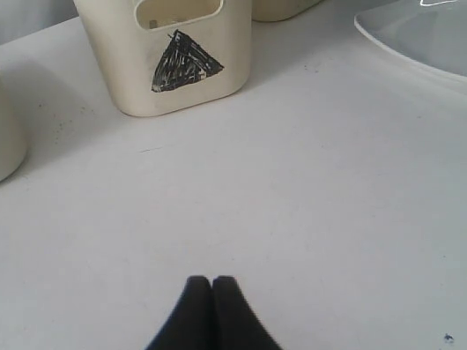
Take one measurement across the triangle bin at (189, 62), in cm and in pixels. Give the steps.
Actual size ≈ 15.7 cm
Opposite edges: (97, 58), (250, 58)
Size in pixels = 250 − 97 = 153 px
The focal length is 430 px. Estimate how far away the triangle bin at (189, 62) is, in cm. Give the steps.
Distance = focal length × actual size ÷ size in pixels = 430 × 15.7 ÷ 153 = 44.1 cm
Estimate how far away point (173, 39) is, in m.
0.40
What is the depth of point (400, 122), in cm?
39.6
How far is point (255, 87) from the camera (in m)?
0.48
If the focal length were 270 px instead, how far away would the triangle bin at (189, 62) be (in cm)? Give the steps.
Distance = focal length × actual size ÷ size in pixels = 270 × 15.7 ÷ 153 = 27.7 cm
